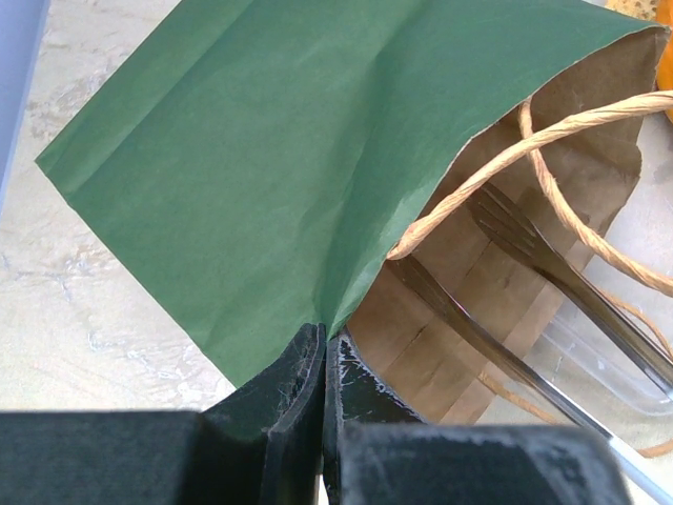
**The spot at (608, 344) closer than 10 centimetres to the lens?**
No.

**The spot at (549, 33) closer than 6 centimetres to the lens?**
No.

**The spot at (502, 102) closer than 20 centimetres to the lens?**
Yes.

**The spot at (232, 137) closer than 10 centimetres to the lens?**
No.

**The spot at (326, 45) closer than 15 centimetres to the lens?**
No.

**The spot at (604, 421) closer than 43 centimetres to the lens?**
Yes.

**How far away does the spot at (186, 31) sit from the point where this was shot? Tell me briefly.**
I'd estimate 25.6 centimetres.

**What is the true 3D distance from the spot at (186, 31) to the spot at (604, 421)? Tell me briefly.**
Looks like 35.3 centimetres.

